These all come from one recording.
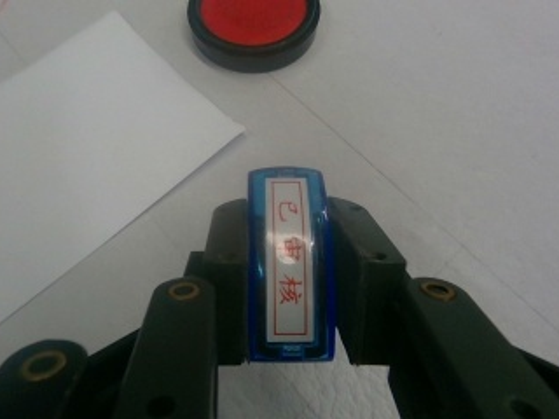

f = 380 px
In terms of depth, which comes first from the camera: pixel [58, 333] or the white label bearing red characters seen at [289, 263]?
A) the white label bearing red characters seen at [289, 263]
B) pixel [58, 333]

A

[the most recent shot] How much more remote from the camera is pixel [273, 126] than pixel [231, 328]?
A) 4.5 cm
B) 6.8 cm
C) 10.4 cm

C

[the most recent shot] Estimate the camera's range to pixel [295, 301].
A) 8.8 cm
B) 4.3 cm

A

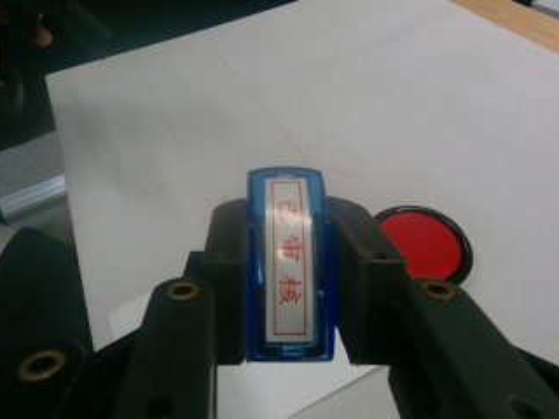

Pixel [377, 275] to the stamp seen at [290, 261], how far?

2.1 cm

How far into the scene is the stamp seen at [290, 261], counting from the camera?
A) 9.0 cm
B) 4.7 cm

A

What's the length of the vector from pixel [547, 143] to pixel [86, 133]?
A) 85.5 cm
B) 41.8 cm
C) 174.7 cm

B

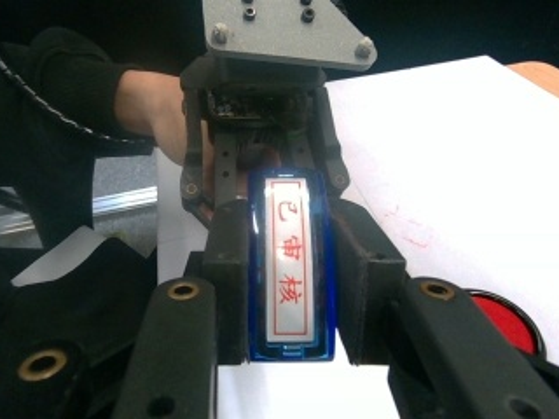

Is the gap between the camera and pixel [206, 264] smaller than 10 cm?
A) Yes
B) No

A

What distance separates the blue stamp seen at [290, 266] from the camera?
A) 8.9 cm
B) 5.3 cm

A

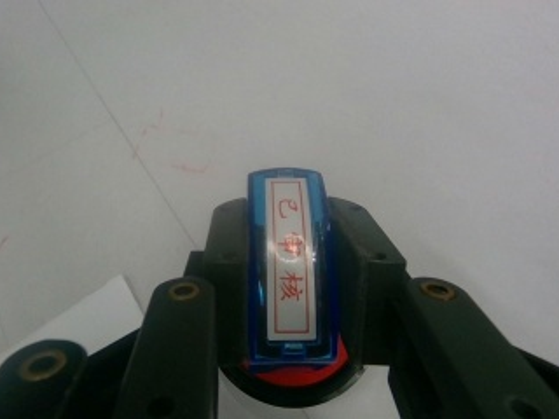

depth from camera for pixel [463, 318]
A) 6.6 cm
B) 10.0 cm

A

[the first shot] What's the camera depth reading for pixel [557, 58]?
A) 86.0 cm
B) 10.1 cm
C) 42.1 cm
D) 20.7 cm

D

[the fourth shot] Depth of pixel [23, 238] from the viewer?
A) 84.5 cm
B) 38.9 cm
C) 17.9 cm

C

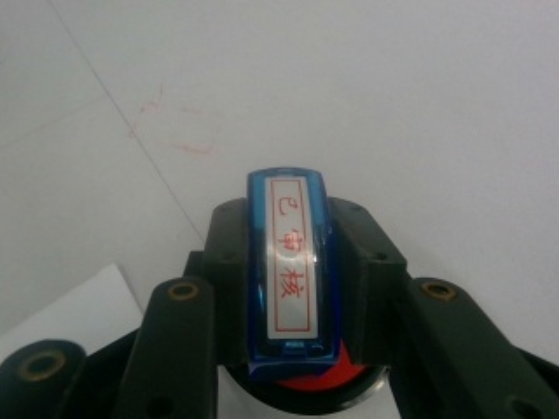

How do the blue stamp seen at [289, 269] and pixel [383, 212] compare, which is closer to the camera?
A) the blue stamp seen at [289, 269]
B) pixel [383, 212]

A

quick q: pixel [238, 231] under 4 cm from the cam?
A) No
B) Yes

A

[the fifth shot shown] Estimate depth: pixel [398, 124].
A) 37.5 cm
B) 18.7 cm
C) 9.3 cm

B

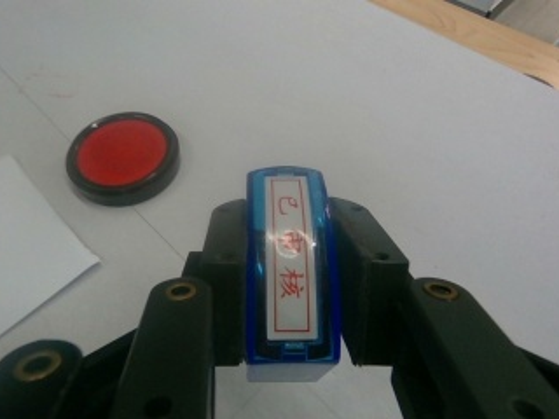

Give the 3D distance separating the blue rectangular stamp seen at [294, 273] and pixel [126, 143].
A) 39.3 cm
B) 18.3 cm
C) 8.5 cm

B

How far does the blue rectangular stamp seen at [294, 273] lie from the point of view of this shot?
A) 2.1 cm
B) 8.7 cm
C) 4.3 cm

B

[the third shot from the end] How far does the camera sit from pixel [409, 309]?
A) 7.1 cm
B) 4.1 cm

A

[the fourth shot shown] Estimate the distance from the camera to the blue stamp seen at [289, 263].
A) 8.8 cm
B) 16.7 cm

A

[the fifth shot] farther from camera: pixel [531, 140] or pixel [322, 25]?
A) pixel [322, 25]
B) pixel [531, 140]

A

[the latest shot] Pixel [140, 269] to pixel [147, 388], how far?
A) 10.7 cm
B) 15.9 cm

B

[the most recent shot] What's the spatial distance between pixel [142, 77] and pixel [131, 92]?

1.7 cm

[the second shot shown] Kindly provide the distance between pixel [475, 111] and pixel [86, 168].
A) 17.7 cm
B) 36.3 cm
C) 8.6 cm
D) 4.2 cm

B

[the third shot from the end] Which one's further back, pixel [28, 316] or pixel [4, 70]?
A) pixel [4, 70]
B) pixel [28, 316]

A

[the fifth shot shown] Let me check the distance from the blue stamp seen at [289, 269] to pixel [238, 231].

1.5 cm

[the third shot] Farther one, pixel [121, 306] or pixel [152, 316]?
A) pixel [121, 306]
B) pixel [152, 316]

A

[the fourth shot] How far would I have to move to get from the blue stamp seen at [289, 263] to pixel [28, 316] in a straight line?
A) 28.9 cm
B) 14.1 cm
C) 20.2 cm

B

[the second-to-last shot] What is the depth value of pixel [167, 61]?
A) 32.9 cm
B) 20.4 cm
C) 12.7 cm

B

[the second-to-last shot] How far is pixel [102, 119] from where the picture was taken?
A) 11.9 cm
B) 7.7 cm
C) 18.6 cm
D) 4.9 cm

C

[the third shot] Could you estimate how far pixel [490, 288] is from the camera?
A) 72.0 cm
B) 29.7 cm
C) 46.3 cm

B

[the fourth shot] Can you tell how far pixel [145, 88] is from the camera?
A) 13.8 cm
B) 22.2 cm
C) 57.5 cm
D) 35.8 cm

B

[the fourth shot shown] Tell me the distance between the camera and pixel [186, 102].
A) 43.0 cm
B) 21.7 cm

B

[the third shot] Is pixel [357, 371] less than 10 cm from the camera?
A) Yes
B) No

B

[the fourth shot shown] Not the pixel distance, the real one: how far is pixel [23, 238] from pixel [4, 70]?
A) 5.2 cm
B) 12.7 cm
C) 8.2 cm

B

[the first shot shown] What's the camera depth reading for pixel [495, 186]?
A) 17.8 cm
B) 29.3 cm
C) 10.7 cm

A

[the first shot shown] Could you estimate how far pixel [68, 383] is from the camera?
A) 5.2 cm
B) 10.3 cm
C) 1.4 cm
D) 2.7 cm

A

